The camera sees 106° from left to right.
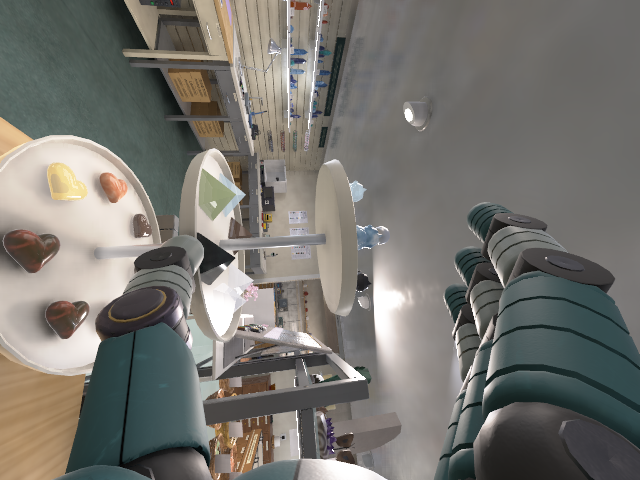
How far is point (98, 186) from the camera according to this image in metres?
0.32

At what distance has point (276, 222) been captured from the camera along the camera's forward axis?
15.156 ft

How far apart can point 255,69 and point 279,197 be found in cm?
236.1

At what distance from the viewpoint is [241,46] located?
8.650 ft

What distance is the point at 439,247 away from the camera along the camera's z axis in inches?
53.98

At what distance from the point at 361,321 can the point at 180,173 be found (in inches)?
114.33

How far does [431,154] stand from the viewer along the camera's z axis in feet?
4.56

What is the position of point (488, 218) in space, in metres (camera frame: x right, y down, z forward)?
(0.110, -0.014, 0.159)

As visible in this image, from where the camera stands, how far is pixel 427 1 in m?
1.34

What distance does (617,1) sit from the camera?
1.991 ft

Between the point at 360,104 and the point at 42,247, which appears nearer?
the point at 42,247

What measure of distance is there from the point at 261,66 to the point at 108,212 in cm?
325.7

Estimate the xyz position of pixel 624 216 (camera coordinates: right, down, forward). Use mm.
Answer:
(775, -60, 619)

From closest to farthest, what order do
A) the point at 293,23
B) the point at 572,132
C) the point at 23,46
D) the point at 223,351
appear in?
the point at 223,351 < the point at 572,132 < the point at 23,46 < the point at 293,23

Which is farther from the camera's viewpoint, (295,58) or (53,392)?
(295,58)

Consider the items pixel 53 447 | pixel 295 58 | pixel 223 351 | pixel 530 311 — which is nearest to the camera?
pixel 530 311

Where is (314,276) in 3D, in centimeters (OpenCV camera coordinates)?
(-9.9, 65.8, 438.3)

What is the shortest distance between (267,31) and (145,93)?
1.38 meters

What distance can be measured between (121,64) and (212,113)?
99.4 cm

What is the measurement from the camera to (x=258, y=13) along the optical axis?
93.25 inches

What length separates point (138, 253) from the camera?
1.025ft

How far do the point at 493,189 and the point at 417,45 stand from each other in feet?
3.51

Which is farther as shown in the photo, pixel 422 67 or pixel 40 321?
pixel 422 67
